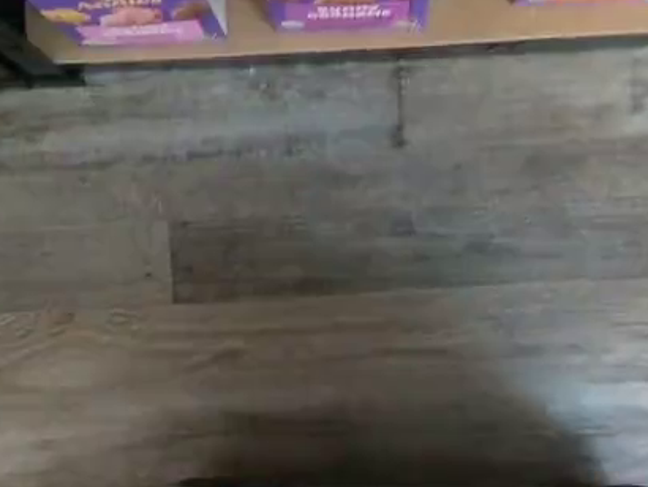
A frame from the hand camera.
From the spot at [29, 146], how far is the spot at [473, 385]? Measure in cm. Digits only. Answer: 51.0
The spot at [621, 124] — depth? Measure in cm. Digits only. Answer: 94.9
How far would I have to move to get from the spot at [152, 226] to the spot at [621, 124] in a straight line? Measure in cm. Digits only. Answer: 47.4
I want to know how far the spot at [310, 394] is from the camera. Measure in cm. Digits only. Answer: 93.8
